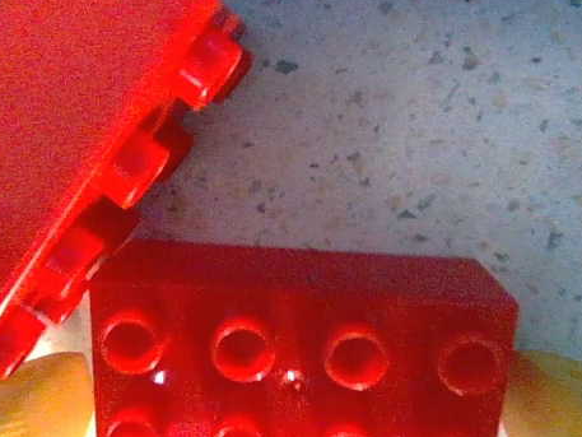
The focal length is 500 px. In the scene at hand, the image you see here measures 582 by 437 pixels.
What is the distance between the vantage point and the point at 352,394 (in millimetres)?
75

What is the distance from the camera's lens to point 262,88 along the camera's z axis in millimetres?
84

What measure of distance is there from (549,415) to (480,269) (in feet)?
0.08

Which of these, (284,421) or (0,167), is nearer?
(0,167)

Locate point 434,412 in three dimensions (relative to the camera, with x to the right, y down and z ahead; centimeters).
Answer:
(2.2, 2.9, 7.7)

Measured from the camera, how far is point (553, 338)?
95 mm

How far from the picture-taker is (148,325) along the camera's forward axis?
0.07m

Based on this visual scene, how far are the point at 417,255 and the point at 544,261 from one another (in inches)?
0.91

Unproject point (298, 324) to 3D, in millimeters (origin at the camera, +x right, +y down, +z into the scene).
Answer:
(1, 15, 74)

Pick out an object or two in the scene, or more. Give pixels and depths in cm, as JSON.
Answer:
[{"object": "tilted red brick", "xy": [45, 138], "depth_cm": 5.6}, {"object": "flat red brick", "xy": [303, 372], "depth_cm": 7.4}]

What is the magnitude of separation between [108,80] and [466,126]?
0.193 feet

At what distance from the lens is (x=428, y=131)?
85 millimetres

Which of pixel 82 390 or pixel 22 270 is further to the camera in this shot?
pixel 82 390

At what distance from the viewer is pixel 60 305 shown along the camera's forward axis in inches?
2.86

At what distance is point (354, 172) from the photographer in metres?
0.09

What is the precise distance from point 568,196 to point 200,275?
6.5 cm

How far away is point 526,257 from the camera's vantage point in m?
0.09
